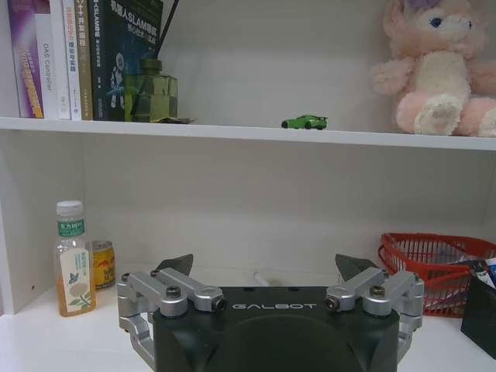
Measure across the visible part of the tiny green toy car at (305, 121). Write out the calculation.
Actual size ≈ 7.4 cm
Opposite edges: (284, 121), (326, 122)
Size in the image = sqrt((326 - 284)^2 + (122 - 121)^2) = 42 px
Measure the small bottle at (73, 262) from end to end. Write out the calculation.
Actual size ≈ 20.7 cm
Opposite edges: (67, 200), (78, 314)
Size in the image = sqrt((78 - 67)^2 + (314 - 200)^2) = 115 px
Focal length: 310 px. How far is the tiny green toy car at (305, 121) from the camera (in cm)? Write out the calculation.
Depth = focal length * actual size / size in the image = 310 * 7.4 / 42 = 54.6 cm
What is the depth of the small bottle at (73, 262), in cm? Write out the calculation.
Depth = focal length * actual size / size in the image = 310 * 20.7 / 115 = 55.8 cm
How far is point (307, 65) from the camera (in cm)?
66.5
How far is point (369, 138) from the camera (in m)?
0.46
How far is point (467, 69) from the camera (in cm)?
55.7
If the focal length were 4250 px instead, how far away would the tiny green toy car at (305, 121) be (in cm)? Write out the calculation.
Depth = focal length * actual size / size in the image = 4250 * 7.4 / 42 = 748.8 cm
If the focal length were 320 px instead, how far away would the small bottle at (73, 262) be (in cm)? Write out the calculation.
Depth = focal length * actual size / size in the image = 320 * 20.7 / 115 = 57.6 cm
